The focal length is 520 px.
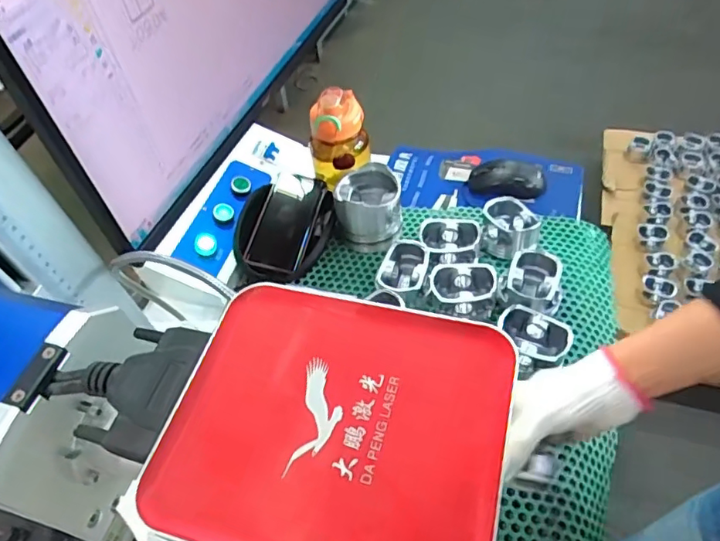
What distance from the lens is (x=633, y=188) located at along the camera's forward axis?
150.1cm

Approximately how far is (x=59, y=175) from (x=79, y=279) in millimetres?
92

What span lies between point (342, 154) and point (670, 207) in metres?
1.120

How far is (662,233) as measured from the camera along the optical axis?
1.387 m

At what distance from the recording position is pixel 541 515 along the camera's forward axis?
0.487 m

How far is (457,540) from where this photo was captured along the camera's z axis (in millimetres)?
158

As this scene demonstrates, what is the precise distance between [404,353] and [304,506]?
0.208 feet

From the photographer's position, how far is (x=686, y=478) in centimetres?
94.9

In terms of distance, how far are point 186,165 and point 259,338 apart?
32.4cm

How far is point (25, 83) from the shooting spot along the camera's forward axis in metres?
0.320

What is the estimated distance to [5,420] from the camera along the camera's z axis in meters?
0.218

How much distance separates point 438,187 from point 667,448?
2.204 feet

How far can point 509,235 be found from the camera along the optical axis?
2.157ft

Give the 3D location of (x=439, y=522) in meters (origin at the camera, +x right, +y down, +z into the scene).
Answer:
(0.025, 0.078, 0.163)

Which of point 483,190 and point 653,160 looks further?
point 653,160

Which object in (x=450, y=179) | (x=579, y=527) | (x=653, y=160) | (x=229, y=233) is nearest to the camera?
(x=579, y=527)

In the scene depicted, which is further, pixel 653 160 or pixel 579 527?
pixel 653 160

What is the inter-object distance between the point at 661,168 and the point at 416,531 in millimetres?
1658

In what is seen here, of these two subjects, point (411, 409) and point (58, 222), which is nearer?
point (411, 409)

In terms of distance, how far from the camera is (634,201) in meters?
1.480

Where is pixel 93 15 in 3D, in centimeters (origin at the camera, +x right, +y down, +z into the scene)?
(-17.8, -17.1, 35.0)

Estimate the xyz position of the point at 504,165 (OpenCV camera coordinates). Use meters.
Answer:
(0.215, -0.156, 0.776)

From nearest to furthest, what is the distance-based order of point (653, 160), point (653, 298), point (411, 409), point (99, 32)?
point (411, 409) → point (99, 32) → point (653, 298) → point (653, 160)
